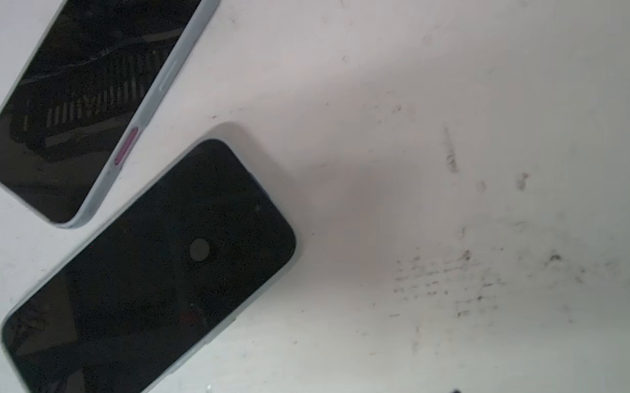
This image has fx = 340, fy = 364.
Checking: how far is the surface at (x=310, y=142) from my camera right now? 176 mm
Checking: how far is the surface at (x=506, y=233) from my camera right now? 167 mm
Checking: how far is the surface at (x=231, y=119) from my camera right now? 179 mm
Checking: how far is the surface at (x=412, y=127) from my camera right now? 176 mm
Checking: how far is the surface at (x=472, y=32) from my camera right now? 183 mm
